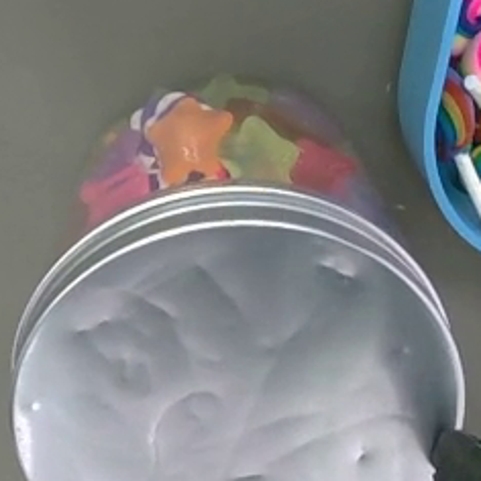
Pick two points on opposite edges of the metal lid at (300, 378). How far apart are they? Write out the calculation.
Real size ≈ 8.0 cm
Edge pixels: (13, 408), (459, 363)
Size in pixels = sqrt((459 - 13)^2 + (408 - 363)^2) = 448 px
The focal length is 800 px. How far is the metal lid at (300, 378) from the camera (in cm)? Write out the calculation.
Distance from the camera = focal length * real size / size in pixels = 800 * 8.0 / 448 = 14.3 cm
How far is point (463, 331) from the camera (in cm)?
25.2
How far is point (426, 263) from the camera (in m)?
0.240
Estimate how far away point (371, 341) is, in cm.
13.9
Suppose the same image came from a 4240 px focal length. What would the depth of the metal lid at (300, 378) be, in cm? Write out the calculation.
Distance from the camera = focal length * real size / size in pixels = 4240 * 8.0 / 448 = 75.7 cm
